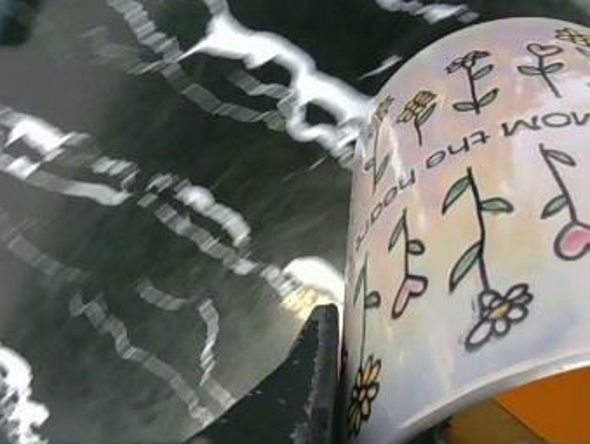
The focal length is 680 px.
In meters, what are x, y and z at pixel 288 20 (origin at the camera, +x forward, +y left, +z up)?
(0.202, 0.002, 0.059)

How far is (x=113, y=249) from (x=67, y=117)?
0.149ft

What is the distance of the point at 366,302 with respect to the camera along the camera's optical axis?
0.11 metres

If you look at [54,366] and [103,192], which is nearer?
[103,192]

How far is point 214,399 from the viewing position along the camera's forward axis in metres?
0.26

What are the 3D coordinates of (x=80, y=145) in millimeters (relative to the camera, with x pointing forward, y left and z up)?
(226, 67, 24)

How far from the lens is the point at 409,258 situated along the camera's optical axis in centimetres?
10.8

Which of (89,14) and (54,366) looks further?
(54,366)

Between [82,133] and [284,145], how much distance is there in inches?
2.51

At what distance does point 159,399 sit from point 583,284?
20.3cm

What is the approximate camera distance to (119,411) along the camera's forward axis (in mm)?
262

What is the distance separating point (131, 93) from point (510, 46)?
0.12 meters

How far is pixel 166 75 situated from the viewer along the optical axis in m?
0.21

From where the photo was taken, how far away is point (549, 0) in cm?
18.9

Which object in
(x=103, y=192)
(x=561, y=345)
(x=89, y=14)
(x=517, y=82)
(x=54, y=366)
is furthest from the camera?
(x=54, y=366)

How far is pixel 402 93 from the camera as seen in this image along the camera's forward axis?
15.6 cm

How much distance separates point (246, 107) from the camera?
0.701 ft
